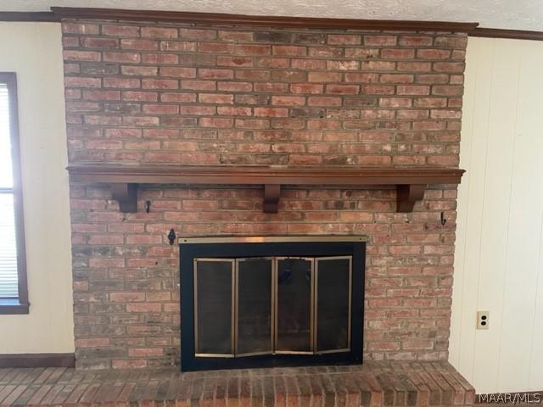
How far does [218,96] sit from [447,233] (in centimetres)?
162

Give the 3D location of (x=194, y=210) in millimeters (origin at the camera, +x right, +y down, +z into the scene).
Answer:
(-450, 42, 1940)

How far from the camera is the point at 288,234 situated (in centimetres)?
199

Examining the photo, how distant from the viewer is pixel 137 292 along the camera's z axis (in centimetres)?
195

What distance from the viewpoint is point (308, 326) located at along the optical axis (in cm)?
203

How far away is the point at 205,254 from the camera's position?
6.39 feet

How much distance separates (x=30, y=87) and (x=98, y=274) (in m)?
1.15

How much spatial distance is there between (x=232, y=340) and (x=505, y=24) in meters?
2.51

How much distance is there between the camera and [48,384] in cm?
185

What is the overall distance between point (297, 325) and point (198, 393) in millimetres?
668

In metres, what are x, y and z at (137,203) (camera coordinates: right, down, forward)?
(-0.77, 0.00, 1.92)

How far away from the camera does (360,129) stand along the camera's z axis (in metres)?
1.97

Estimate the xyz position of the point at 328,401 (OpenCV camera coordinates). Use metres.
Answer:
(0.31, 1.08, 1.81)

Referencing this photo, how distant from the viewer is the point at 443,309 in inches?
82.3

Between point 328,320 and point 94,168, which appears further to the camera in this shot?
point 328,320

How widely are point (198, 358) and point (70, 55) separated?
1.87 m

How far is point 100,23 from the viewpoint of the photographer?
71.6 inches

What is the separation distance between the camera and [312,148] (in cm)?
195

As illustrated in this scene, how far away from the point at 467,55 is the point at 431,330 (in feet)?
5.73
